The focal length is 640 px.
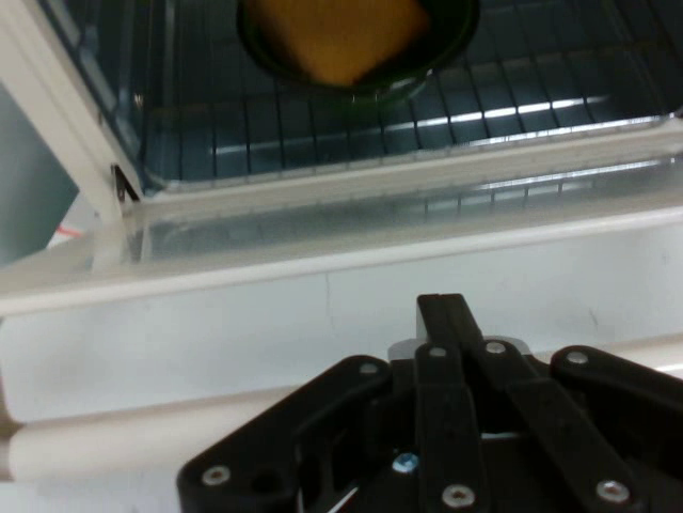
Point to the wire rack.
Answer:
(267, 119)

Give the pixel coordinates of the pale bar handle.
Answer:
(160,444)

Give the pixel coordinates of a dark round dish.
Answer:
(426, 60)

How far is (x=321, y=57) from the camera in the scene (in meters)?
0.41

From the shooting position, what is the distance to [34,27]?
30.1 cm

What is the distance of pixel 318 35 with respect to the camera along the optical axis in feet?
1.34

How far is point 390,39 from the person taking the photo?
41.7 cm
